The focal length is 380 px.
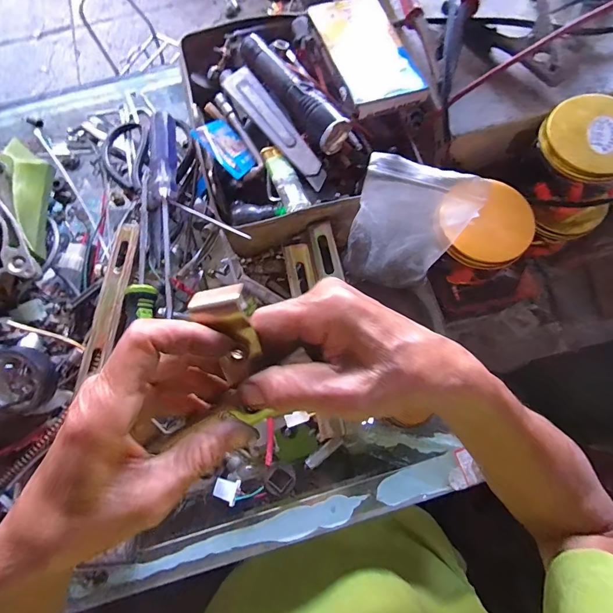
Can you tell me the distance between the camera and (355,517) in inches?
13.17

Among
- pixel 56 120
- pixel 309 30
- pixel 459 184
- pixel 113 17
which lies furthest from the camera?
pixel 113 17

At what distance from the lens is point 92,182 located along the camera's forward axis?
42.5 centimetres

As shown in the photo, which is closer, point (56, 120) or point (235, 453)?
point (235, 453)

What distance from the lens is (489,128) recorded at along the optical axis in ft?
1.166

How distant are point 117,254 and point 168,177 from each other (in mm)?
92

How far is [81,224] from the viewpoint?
41.2 centimetres

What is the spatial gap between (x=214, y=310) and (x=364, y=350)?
0.078m

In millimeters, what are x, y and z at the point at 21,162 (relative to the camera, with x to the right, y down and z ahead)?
(-285, -144, 380)

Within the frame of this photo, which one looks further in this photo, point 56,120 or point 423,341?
point 56,120

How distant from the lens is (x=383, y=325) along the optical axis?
0.189 meters

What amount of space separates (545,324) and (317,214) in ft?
1.106

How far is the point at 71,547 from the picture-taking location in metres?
0.172

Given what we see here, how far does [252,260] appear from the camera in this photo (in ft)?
1.283

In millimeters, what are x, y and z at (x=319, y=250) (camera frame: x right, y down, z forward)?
(12, -53, 364)

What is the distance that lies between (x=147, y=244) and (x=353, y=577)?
0.361 metres

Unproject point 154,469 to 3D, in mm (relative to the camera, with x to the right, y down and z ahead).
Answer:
(-73, 78, 184)

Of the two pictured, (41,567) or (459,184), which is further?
(459,184)

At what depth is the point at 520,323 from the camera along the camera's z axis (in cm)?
48.0

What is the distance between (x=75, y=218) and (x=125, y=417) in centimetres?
33.3

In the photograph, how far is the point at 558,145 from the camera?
33.8 cm

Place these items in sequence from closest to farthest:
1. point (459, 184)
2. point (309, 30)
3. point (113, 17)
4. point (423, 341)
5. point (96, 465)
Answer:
point (96, 465) → point (423, 341) → point (459, 184) → point (309, 30) → point (113, 17)

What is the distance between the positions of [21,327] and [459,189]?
0.404 metres
